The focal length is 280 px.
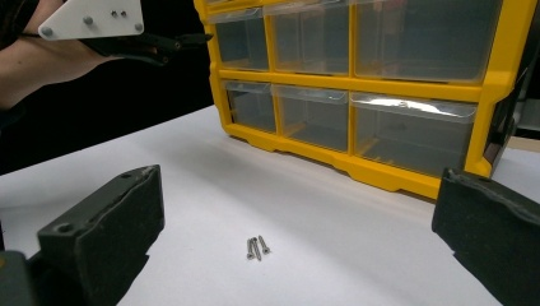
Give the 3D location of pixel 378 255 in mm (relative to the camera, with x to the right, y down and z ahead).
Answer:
(91, 86, 230)

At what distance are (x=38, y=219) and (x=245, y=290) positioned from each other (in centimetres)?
29.9

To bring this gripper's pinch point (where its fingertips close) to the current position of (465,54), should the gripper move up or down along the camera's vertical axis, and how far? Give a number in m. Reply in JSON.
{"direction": "up", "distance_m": 0.086}

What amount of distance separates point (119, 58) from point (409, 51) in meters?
0.284

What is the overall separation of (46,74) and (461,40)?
381 millimetres

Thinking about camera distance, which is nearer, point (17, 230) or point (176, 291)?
point (176, 291)

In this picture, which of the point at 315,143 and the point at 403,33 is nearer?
the point at 403,33

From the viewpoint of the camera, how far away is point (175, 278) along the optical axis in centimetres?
23.7

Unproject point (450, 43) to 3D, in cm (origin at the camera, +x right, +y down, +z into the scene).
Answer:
(14.9, -9.0, 22.7)

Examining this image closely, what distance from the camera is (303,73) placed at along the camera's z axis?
345 mm

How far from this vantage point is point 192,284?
0.229 metres

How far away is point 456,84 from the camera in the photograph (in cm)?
23.1

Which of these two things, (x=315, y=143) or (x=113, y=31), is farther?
(x=315, y=143)

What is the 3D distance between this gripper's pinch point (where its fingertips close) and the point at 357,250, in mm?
161

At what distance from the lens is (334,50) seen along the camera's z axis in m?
0.305

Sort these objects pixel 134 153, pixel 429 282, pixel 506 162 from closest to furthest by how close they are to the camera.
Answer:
1. pixel 429 282
2. pixel 506 162
3. pixel 134 153

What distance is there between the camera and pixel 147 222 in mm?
80

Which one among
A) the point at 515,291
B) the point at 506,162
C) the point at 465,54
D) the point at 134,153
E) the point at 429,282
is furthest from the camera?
the point at 134,153

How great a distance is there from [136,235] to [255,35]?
35.2 cm

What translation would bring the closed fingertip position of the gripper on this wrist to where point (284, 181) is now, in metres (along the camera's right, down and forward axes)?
(0.010, 0.030, 0.241)

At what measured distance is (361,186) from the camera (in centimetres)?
31.9

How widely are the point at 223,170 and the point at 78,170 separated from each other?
0.856 ft

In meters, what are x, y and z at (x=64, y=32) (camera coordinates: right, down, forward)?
(-0.152, -0.089, 0.204)

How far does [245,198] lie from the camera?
33.2cm

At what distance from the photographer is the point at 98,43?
25.3 cm

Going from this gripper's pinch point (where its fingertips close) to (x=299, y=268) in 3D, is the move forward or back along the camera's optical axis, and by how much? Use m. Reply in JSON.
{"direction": "forward", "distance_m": 0.117}

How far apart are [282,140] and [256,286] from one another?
0.230 metres
